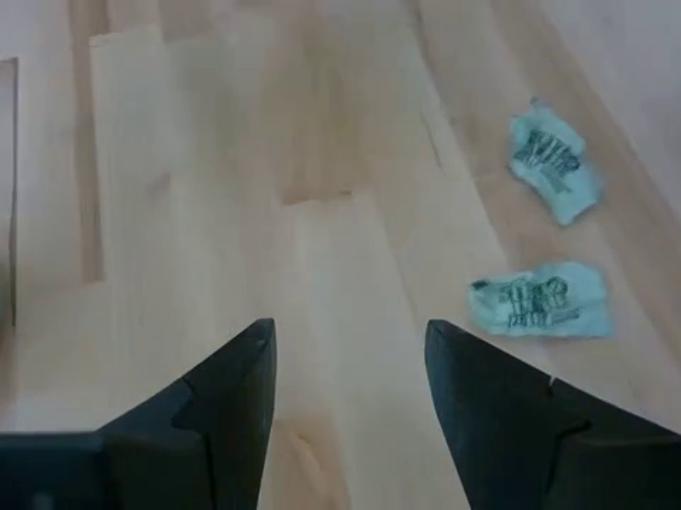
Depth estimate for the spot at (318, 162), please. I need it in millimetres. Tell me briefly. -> The depth of the spot at (318, 162) is 223 millimetres.
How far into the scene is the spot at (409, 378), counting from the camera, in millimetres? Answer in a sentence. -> The distance from the camera to the spot at (409, 378) is 185 millimetres.
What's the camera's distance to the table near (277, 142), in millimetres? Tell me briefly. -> The depth at the table near (277, 142) is 228 millimetres.
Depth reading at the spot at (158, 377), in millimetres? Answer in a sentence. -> From the viewpoint of this photo, the spot at (158, 377) is 189 millimetres away.
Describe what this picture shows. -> Two black gripper fingers reach over a pale wooden surface where two small, crumpled, light green packets with dark printing lie on the right.
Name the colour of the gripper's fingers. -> Black
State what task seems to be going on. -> The gripper may be about to pick up one of the small packets, though it isn't holding anything yet.
